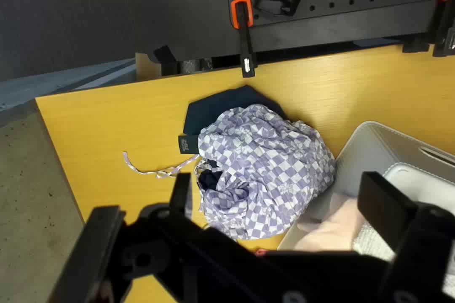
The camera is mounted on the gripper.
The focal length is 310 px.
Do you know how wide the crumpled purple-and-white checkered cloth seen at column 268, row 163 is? 23.8cm.
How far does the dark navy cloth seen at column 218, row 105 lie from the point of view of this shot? 60.2cm.
